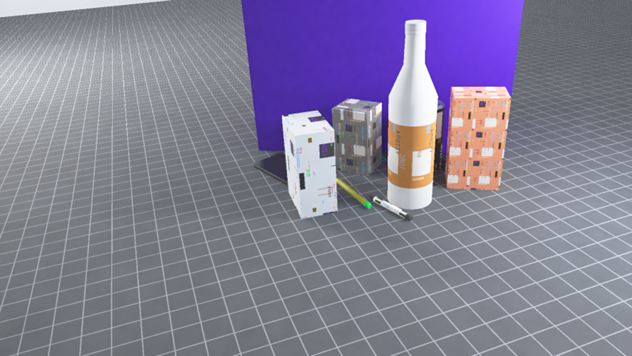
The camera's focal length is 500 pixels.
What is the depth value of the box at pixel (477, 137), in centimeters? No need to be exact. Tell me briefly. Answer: 84 centimetres or so.
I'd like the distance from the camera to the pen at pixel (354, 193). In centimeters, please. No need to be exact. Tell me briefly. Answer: 88 centimetres or so.
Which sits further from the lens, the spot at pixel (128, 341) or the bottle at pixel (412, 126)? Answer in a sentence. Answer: The farther one is the bottle at pixel (412, 126).
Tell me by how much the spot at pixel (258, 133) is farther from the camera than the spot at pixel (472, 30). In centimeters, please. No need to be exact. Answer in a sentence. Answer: It's 17 centimetres deeper.
